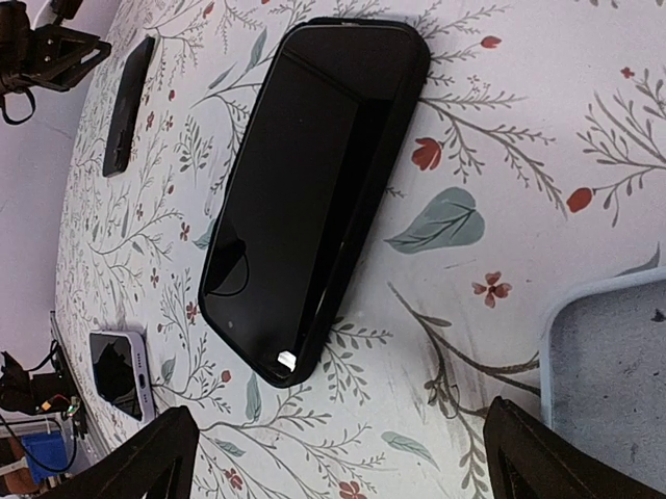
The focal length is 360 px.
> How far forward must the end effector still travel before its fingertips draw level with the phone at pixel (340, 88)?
74 millimetres
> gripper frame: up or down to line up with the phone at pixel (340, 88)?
up
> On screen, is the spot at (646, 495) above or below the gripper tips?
below
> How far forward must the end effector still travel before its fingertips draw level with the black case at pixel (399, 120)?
58 millimetres
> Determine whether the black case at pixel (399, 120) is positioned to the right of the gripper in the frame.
yes
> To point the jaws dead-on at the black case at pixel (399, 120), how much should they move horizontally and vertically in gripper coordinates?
right 20 millimetres, then up 78 millimetres
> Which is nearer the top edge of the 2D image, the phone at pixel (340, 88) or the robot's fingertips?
the phone at pixel (340, 88)
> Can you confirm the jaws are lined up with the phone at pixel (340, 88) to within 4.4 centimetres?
no
